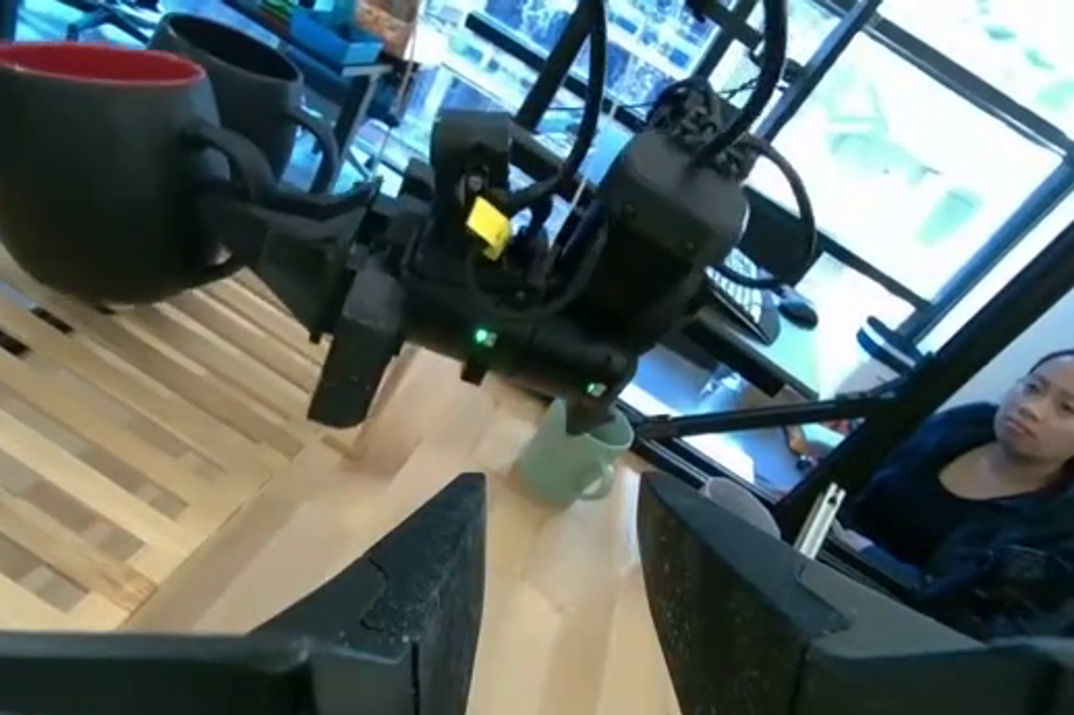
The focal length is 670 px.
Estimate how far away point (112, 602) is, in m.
0.243
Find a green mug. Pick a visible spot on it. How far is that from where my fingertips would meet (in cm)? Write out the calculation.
Where the fingertips would meet: at (559, 497), depth ≈ 11.0 cm
Green mug: at (567, 463), depth ≈ 66.8 cm
Ahead = object depth − fingertip depth = 66.8 − 11.0 = 55.8 cm
Right of the fingertips ≈ 5.9 cm
Down from the fingertips ≈ 6.4 cm
Total distance = √(ahead² + right² + down²) = √(55.8² + 5.9² + 6.4²) = 56.5 cm
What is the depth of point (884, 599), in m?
0.066
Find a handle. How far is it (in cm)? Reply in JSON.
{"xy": [204, 135], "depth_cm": 30.2}
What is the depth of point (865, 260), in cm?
335.1
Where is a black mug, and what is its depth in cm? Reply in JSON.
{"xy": [102, 144], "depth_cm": 28.8}
